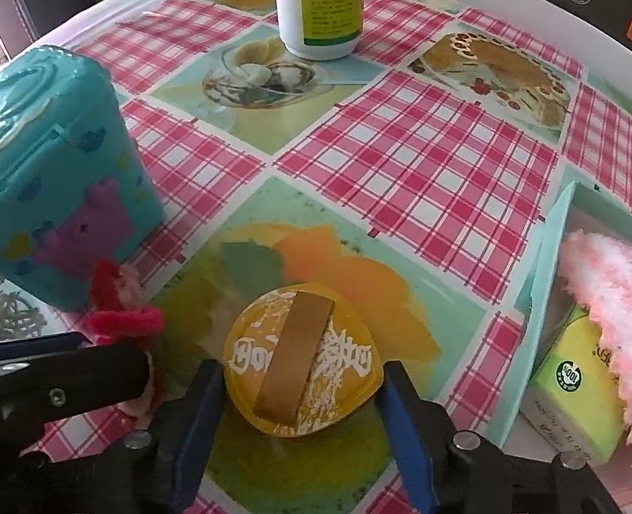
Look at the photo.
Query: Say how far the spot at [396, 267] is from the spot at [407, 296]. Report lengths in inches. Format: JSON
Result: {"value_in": 0.5}
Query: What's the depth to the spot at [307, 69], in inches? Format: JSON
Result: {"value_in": 8.7}
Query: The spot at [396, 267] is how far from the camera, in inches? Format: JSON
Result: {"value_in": 5.7}
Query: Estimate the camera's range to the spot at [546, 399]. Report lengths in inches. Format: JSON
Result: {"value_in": 3.8}
